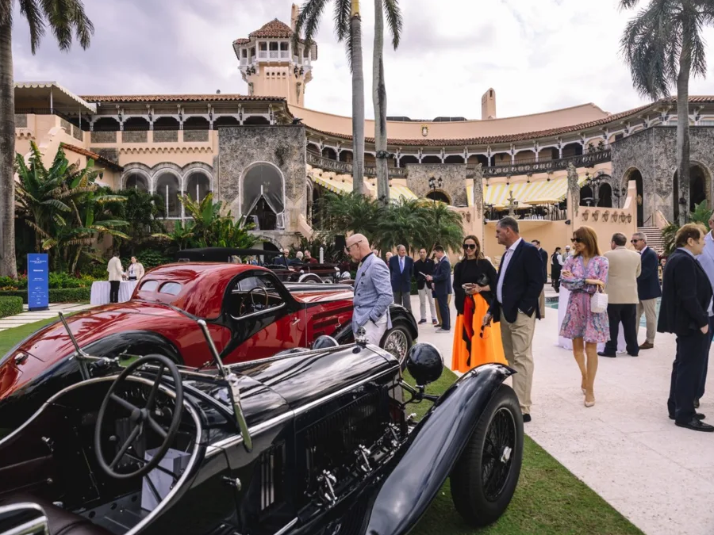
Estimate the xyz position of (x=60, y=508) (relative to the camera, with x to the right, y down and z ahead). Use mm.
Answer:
(-1397, 1136, 2262)

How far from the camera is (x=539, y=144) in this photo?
135 feet

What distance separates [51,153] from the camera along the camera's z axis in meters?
21.5

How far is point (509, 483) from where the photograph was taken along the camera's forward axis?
3.28m

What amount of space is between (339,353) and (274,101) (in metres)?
28.4

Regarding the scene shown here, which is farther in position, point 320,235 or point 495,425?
point 320,235

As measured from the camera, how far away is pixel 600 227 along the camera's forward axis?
2938 centimetres

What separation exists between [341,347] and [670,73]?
2774cm

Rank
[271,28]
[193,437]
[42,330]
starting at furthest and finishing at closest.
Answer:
[271,28], [42,330], [193,437]

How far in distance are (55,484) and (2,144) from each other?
17.1m

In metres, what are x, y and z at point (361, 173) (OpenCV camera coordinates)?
(0.16, -3.45, 17.71)

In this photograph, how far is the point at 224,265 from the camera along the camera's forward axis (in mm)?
5633

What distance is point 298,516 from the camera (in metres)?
2.50

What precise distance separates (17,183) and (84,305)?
676 cm

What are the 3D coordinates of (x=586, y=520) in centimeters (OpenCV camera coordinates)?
(146, 161, 311)

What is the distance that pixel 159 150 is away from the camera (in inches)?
1044

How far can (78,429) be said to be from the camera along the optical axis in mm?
2523

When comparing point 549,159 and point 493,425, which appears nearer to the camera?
point 493,425

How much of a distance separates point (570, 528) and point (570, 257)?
11.8 ft

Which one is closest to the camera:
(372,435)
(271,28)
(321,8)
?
(372,435)

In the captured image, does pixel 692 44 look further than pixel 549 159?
No

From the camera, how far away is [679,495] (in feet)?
11.0

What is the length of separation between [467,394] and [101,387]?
2131 millimetres
